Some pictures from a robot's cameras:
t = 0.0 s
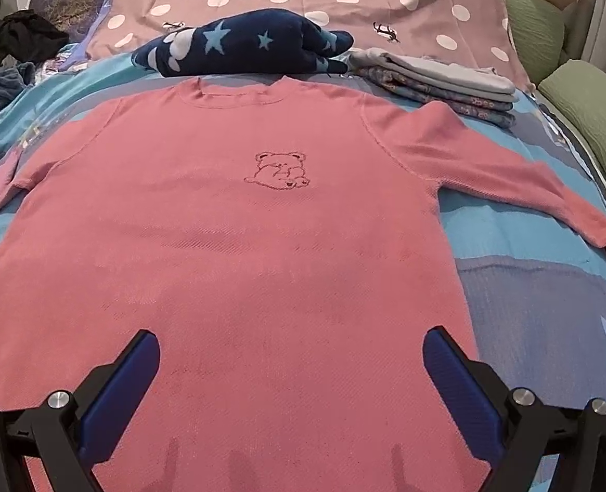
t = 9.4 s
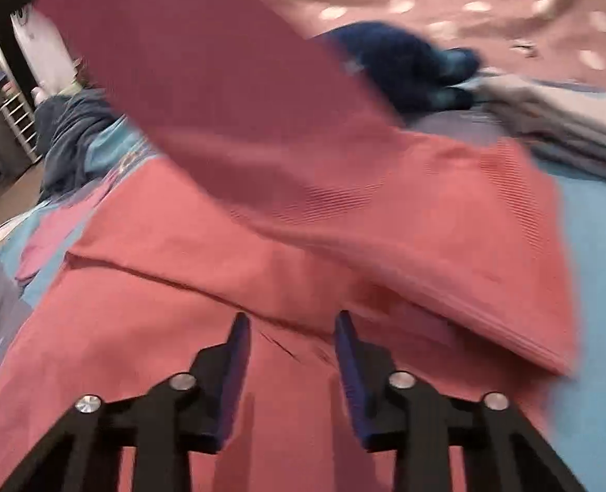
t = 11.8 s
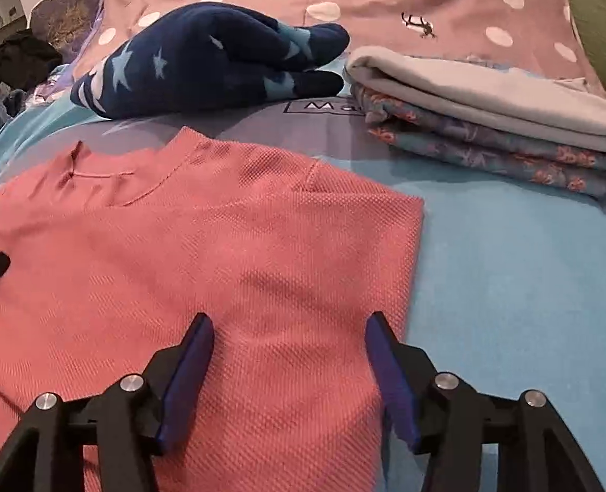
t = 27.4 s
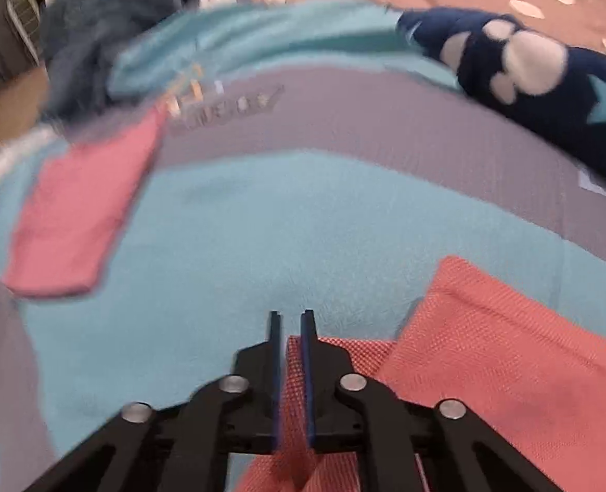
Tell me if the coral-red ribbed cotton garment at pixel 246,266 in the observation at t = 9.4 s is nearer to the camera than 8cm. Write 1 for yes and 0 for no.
0
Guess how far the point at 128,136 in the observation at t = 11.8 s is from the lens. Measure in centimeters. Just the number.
24.0
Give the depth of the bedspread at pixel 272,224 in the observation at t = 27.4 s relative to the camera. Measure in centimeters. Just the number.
17.1
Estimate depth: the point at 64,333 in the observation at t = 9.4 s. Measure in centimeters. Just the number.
19.0
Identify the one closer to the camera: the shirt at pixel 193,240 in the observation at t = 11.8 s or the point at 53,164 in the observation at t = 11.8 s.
shirt at pixel 193,240 in the observation at t = 11.8 s
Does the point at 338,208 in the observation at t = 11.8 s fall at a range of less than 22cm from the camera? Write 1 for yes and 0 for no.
1
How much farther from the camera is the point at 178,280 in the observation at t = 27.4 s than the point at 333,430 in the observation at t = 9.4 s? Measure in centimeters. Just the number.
5.8
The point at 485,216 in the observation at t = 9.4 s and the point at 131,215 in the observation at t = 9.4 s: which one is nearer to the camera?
point at 485,216 in the observation at t = 9.4 s
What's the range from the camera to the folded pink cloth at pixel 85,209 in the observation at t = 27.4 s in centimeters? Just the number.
31.9
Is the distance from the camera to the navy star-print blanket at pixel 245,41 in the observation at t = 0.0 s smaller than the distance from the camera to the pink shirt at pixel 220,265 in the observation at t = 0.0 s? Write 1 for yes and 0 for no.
0
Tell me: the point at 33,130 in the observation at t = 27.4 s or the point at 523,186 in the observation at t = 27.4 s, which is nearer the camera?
point at 523,186 in the observation at t = 27.4 s
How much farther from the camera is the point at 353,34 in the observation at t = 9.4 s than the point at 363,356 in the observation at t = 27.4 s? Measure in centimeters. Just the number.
14.3
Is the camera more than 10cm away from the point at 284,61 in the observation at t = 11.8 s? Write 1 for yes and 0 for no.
1
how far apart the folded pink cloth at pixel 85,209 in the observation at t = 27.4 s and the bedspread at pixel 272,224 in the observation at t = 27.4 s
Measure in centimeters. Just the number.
28.9
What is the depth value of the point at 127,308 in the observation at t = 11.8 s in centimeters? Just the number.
12.4
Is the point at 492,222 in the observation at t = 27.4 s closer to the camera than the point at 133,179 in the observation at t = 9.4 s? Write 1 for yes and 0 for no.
1
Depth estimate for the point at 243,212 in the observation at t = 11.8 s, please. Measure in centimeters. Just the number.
15.0
